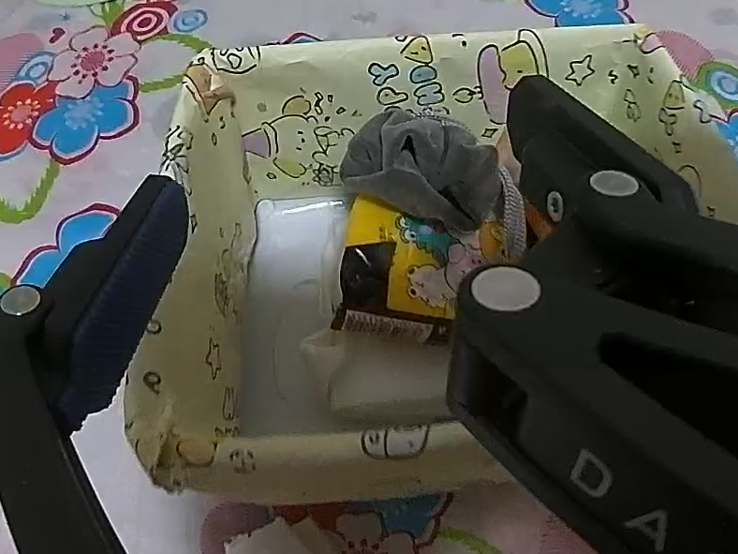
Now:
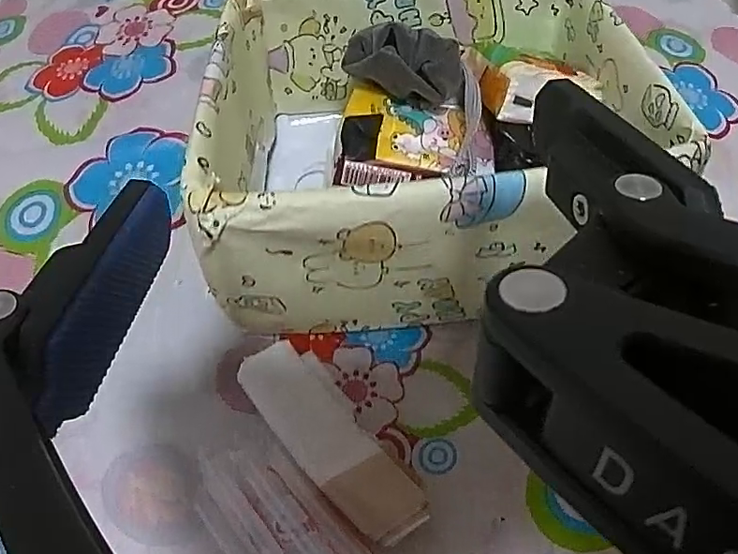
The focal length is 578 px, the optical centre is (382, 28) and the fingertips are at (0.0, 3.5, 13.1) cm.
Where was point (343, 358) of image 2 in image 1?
[348, 526]
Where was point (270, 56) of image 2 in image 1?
[245, 140]
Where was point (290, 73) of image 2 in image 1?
[273, 158]
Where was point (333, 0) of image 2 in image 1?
[328, 75]
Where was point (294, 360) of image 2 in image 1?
[290, 538]
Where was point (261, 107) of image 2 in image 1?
[236, 209]
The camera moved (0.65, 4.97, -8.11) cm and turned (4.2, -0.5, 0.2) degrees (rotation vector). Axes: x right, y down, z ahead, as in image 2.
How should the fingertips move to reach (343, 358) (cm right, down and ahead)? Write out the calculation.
Match in image 1: (348, 526)
Lens distortion: too large to triangulate
Depth by eye ≈ 22.0 cm
Right of the camera ≈ -1.7 cm
Down from the camera ≈ 14.2 cm
Offset = (right, down, depth) - fingertips = (-1.7, 14.2, 22.0) - (0.0, 3.5, 13.1) = (-1.7, 10.7, 8.9) cm
Between the fingers? no
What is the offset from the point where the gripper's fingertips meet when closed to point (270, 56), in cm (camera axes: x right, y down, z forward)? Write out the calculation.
Match in image 1: (245, 140)
Lens distortion: small
Without the rotation = (245, 140) rotated by (-4.2, 0.5, -0.2) degrees = (248, 185)
Disparity in y = 185 - 56 = 129 px
Pixels from centre = 185 - 28 = 157 px
Depth = (focal length · move down - pixels from centre · move ahead) / disparity = (578 · 4.97 - 157 · (-8.11)) / 129 = (2872.66 - (-1273.27)) / 129 = 4145.93 / 129 = 32.1 cm
Right of the camera = (x - centre x) · depth / focal length = (270 - 382) · 32.1 / 578 = -6.2 cm
Down from the camera = (y - centre y) · depth / focal length = (56 - 28) · 32.1 / 578 = 1.6 cm
Offset = (right, down, depth) - fingertips = (-6.2, 1.6, 32.1) - (0.0, 3.5, 13.1) = (-6.2, -1.9, 19.0) cm
Between the fingers? no
